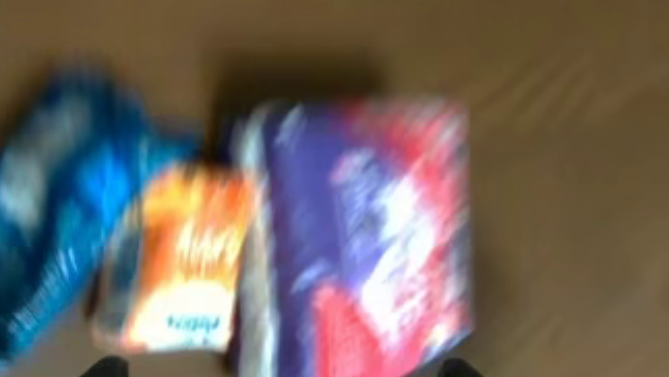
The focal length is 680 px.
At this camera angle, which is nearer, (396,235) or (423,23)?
(396,235)

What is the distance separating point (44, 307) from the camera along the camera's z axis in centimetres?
20.6

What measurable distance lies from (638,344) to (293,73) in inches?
20.91

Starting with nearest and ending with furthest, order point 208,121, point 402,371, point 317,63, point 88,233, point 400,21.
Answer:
point 88,233 < point 208,121 < point 402,371 < point 317,63 < point 400,21

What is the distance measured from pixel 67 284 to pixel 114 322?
4.0 centimetres

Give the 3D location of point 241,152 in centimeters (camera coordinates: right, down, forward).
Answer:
(-3.8, -1.5, 26.8)

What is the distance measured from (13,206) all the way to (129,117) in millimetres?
48

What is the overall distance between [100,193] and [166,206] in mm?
34

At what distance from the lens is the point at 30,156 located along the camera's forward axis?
0.217m

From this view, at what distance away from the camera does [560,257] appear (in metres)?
0.563

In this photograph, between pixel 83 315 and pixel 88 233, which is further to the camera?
pixel 83 315

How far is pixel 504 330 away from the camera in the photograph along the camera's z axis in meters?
0.504

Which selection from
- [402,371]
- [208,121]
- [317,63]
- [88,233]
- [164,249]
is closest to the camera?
[88,233]

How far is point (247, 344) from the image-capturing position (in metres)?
0.283

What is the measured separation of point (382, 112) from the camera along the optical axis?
302 mm

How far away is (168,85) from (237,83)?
1.47 inches

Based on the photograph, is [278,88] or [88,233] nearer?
[88,233]

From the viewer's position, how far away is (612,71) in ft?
2.029

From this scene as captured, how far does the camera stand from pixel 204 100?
0.296 m

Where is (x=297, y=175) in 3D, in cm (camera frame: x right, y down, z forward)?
(-1.5, -0.6, 26.7)

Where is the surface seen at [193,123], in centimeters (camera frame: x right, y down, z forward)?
(-6.3, -2.9, 29.3)

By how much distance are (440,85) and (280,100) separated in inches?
5.39

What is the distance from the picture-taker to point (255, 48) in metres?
0.317
